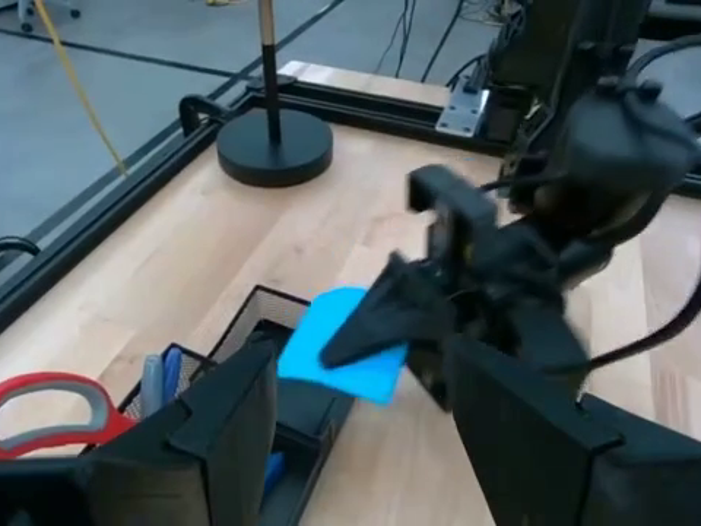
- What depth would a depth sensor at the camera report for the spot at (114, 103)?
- 2.56 m
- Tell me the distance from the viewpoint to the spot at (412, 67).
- 2.89 m
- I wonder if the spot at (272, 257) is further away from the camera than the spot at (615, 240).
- yes
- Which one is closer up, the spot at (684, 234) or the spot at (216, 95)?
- the spot at (684, 234)
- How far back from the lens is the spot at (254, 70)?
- 2.90 m
